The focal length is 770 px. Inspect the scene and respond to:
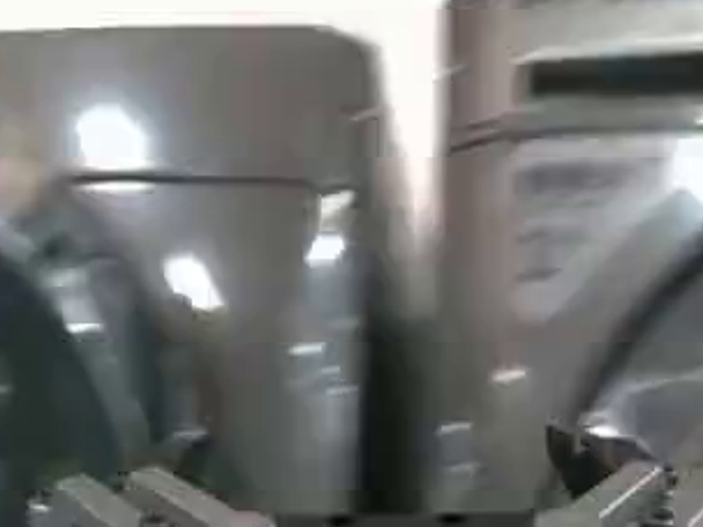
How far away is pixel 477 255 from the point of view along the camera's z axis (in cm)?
57.8

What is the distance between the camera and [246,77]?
601 millimetres

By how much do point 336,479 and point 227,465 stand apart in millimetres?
79

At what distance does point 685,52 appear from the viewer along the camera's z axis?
23.20 inches

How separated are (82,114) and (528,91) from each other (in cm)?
34.5

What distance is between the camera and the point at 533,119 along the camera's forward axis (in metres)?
0.594

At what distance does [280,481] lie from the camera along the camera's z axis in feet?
1.752

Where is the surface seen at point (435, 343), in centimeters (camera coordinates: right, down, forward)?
(6.3, 6.0, 57.4)

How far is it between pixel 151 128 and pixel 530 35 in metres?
0.308

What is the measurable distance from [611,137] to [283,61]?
26.2 centimetres

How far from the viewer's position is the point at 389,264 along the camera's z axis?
59.6cm

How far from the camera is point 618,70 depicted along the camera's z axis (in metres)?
0.595

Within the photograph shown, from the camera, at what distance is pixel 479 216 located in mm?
586

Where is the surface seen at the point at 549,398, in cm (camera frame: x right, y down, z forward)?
(13.6, 9.3, 52.9)

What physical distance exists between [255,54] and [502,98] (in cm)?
19.9

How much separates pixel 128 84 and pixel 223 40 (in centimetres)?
8.2

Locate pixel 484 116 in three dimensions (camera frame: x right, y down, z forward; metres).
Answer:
(0.105, -0.116, 0.608)

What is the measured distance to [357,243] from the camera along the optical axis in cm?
59.1
